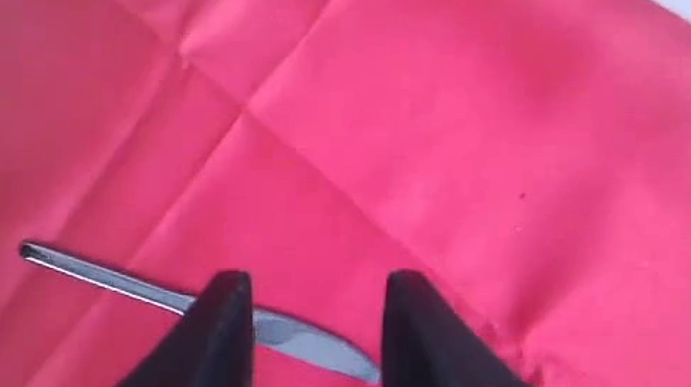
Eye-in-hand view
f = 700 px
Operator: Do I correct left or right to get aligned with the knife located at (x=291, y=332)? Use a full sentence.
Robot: With respect to the fingers, the knife located at (x=291, y=332) is located on the left.
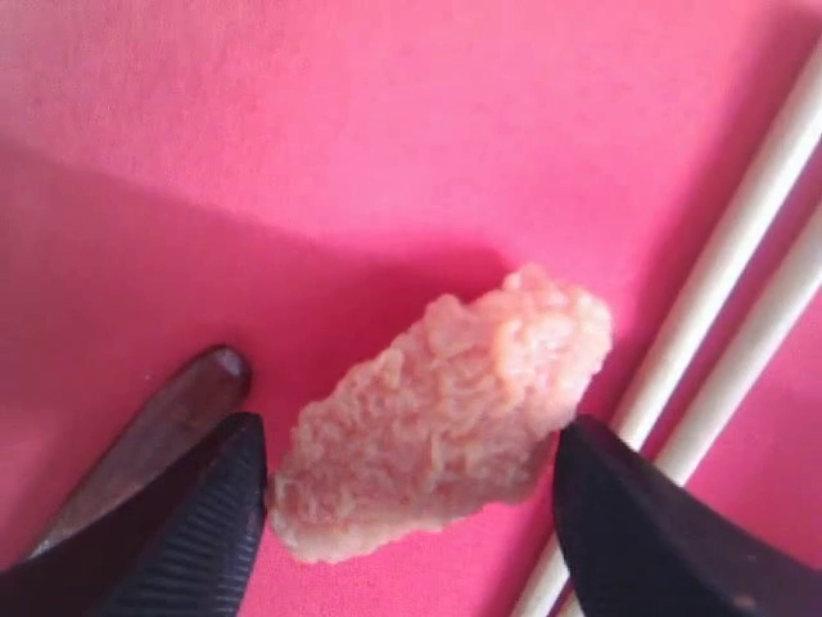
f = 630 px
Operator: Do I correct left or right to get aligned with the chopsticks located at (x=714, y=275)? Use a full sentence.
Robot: With respect to the fingers, the chopsticks located at (x=714, y=275) is located on the right.
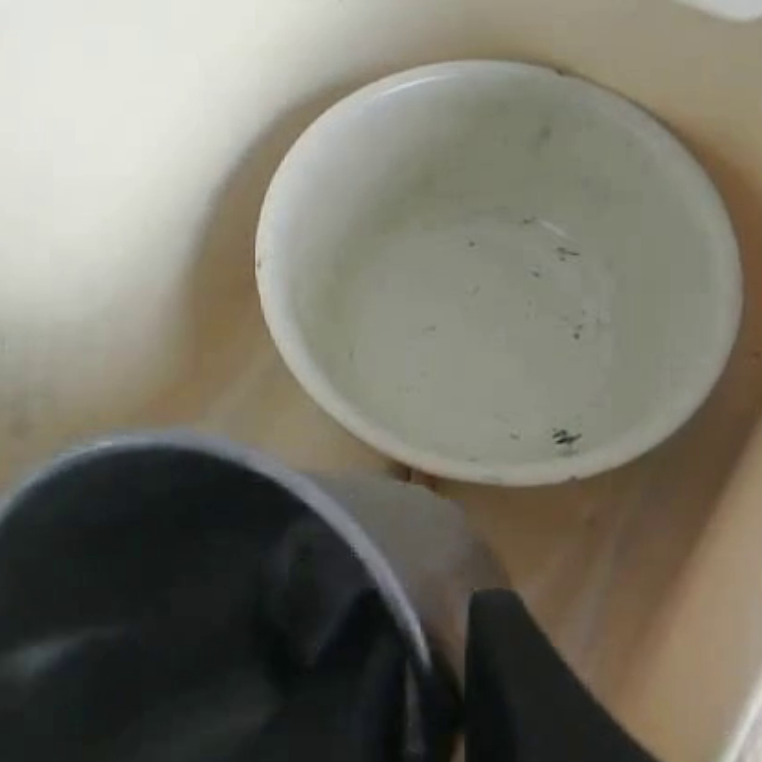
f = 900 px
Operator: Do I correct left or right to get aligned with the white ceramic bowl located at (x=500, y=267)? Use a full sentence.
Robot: With respect to the fingers, the white ceramic bowl located at (x=500, y=267) is located on the right.
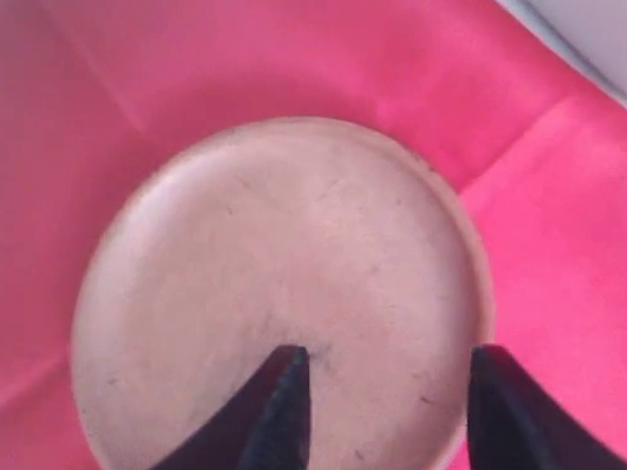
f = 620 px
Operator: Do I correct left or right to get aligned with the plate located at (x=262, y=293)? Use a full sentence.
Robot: With respect to the fingers, the plate located at (x=262, y=293) is located on the left.
